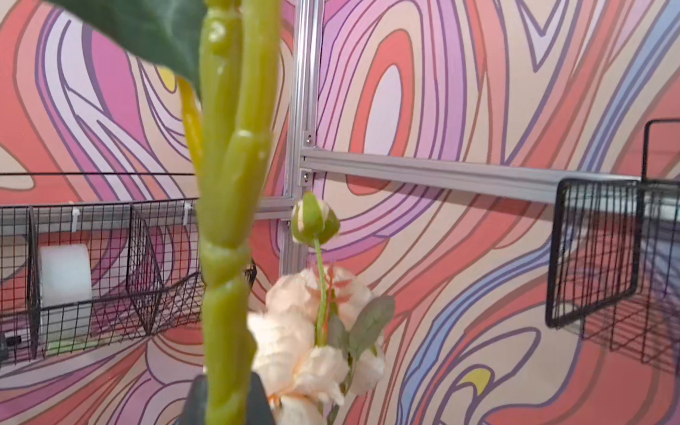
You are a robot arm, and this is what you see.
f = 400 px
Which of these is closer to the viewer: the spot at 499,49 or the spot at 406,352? spot at 499,49
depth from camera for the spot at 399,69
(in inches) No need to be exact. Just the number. 23
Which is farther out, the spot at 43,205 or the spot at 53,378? spot at 53,378
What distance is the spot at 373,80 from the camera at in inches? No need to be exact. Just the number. 24
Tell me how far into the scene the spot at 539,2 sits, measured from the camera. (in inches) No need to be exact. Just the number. 19
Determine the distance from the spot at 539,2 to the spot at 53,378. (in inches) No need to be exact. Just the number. 29
